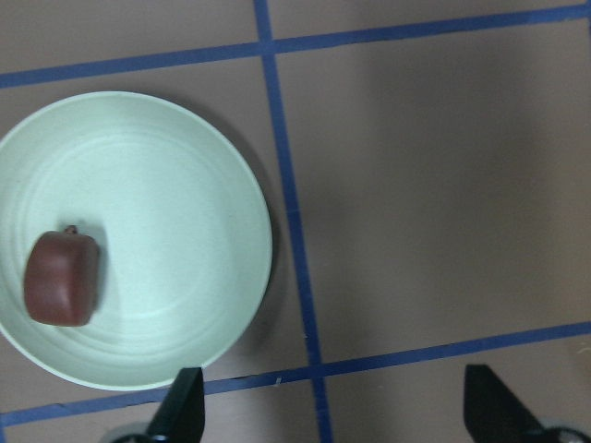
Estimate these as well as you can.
Question: How far do I shift left or right to line up with the pale green plate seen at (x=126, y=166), in cm? Count right as positive.
Answer: -13.4

Question: Say the depth of the pale green plate. Give it in cm.
Answer: 30.2

